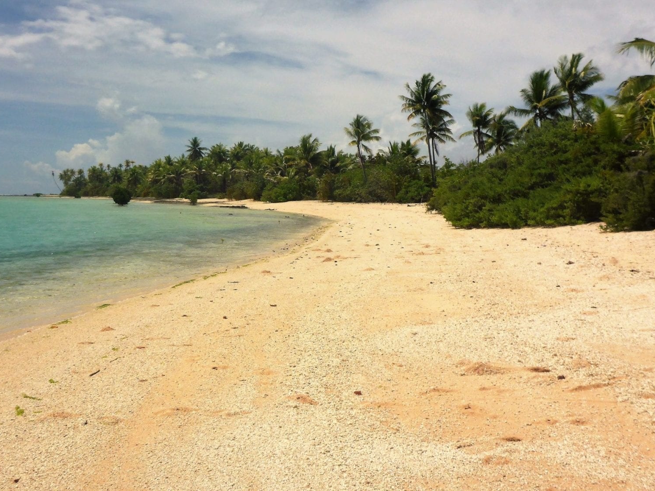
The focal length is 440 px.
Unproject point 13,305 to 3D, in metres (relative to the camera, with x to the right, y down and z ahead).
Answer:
(-6.43, 1.22, 8.72)

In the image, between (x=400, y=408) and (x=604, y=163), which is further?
(x=604, y=163)

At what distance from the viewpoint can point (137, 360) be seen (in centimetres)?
512

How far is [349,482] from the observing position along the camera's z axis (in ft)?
9.14

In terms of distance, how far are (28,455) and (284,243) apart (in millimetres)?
15357

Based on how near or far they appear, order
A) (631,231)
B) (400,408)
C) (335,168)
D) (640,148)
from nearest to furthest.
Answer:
1. (400,408)
2. (631,231)
3. (640,148)
4. (335,168)

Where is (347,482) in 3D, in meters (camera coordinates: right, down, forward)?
(0.12, 1.48, 2.80)

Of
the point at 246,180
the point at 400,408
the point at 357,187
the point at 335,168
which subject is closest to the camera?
the point at 400,408

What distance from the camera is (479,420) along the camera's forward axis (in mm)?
3426

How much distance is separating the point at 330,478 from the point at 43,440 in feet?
7.75

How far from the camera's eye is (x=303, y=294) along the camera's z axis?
7.94 meters

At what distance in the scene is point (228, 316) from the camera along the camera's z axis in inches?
269

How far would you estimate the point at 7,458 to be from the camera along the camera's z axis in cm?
319

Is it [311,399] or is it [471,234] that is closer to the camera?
[311,399]

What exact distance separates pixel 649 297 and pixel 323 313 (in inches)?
168

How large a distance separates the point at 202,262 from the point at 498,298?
997 cm

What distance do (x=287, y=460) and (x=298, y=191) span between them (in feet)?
186

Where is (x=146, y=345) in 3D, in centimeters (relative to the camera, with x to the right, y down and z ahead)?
(-236, 130, 565)

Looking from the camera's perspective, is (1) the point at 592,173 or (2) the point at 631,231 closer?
(2) the point at 631,231

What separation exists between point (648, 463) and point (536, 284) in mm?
4831

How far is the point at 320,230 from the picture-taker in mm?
23520

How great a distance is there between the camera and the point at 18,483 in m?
2.90

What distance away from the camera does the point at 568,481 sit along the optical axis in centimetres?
268
